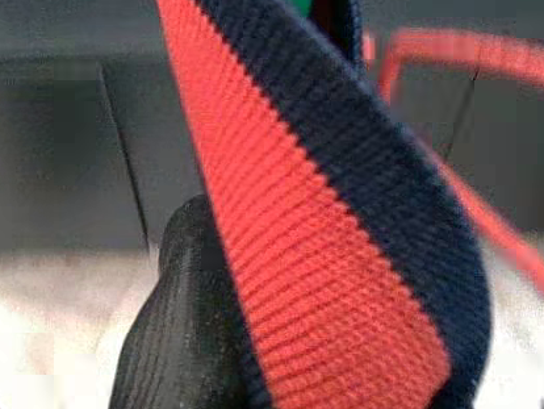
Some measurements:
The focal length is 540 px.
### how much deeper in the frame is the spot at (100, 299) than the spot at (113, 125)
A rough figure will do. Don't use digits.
Thirty-nine centimetres.

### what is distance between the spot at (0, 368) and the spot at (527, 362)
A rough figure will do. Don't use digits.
Eighty-four centimetres.

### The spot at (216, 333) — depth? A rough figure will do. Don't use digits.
Six centimetres.

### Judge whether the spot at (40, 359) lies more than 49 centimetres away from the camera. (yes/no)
Yes.

